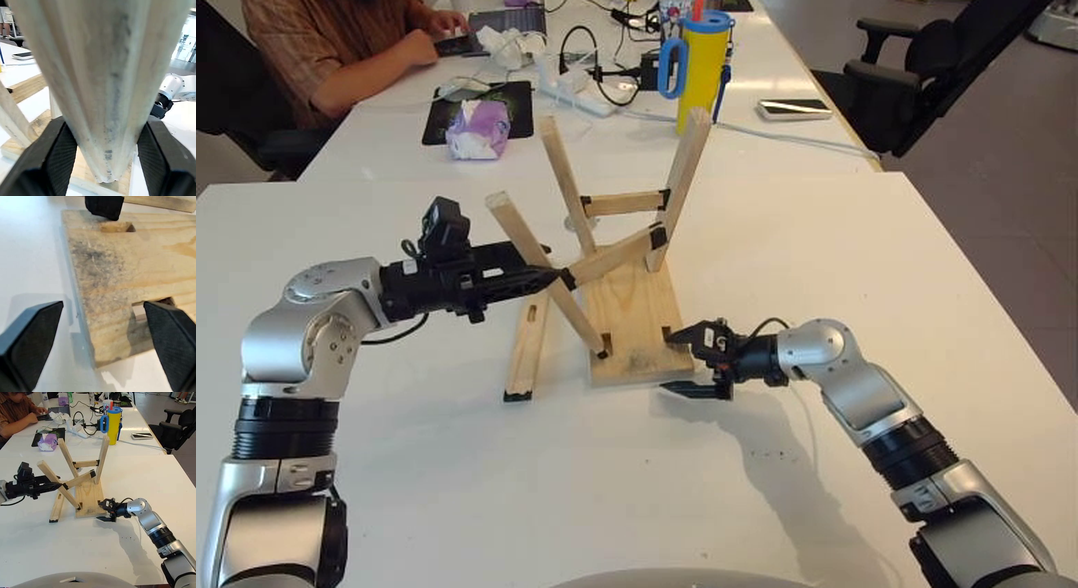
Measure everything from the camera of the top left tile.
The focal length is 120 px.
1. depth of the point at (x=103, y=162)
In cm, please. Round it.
9
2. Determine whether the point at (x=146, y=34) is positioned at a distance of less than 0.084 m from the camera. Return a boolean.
true
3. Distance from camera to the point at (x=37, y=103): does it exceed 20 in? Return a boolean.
false
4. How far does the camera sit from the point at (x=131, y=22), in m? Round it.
0.04
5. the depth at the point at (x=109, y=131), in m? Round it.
0.07
